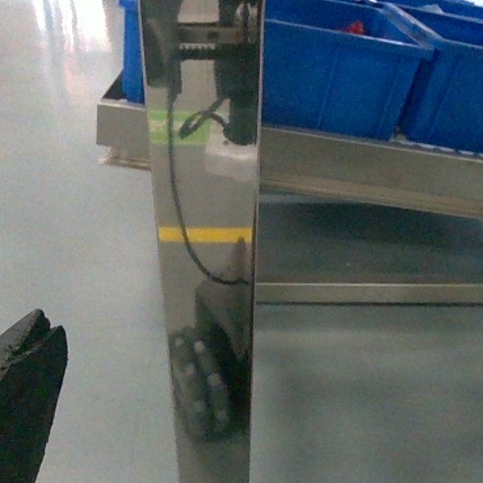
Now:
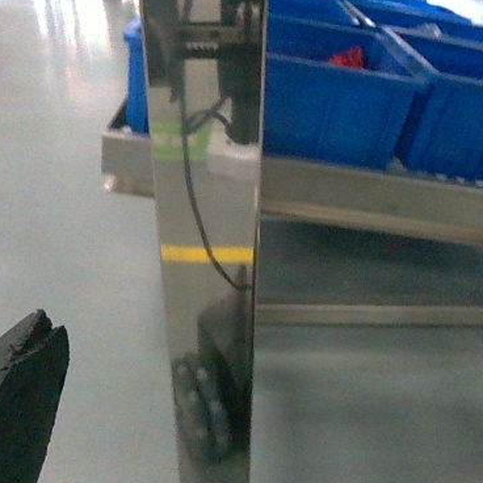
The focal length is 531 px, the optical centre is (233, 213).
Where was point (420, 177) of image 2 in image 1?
[425, 149]
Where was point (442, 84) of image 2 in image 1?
[448, 52]
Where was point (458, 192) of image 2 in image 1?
[464, 164]
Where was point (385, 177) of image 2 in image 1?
[388, 148]
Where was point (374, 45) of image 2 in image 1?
[376, 18]
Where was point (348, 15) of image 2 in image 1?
out of view
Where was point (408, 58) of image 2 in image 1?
[412, 27]
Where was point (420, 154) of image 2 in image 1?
[425, 125]
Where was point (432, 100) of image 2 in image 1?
[437, 69]
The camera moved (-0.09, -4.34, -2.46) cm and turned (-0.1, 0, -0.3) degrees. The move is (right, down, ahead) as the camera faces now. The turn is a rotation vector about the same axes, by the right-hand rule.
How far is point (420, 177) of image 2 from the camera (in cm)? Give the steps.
Match in image 1: (425, 149)
Lens distortion: small
Corrected for the turn = (425, 149) rotated by (0.1, 0, 0.3) degrees = (425, 149)
Parallax in y = 149 - 177 = -28 px
Pixels from centre = 149 - 213 = -64 px
Depth = (focal length * move down - pixels from centre * move ahead) / parallax = (531 * (-4.34) - (-64) * (-2.46)) / (-28) = (-2304.54 - 157.44) / (-28) = -2461.98 / (-28) = 87.9 cm
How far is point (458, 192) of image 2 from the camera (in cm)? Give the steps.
Match in image 1: (464, 164)
Lens distortion: small
Corrected for the turn = (464, 164) rotated by (0.1, 0, 0.3) degrees = (464, 164)
Parallax in y = 164 - 192 = -28 px
Pixels from centre = 164 - 213 = -49 px
Depth = (focal length * move down - pixels from centre * move ahead) / parallax = (531 * (-4.34) - (-49) * (-2.46)) / (-28) = (-2304.54 - 120.54) / (-28) = -2425.08 / (-28) = 86.6 cm
